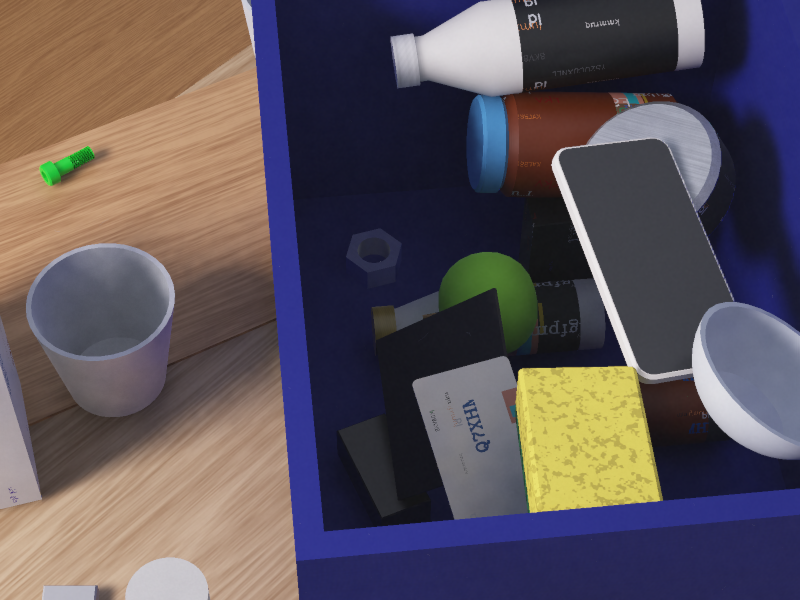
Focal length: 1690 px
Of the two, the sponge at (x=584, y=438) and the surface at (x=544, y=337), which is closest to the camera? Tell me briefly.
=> It looks like the sponge at (x=584, y=438) is nearer.
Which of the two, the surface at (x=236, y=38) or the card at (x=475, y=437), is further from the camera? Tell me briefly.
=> The surface at (x=236, y=38), I'd say.
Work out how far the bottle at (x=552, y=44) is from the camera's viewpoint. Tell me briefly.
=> Roughly 95.1 centimetres.
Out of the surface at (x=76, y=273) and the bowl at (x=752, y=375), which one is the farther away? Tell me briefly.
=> The more distant is the surface at (x=76, y=273).
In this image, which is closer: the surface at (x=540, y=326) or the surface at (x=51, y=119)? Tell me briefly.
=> The surface at (x=540, y=326) is the nearer one.
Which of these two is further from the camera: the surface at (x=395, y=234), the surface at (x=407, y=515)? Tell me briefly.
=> The surface at (x=395, y=234).
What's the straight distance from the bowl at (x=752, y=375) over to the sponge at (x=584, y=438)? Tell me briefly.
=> Straight line: 10.6 centimetres.
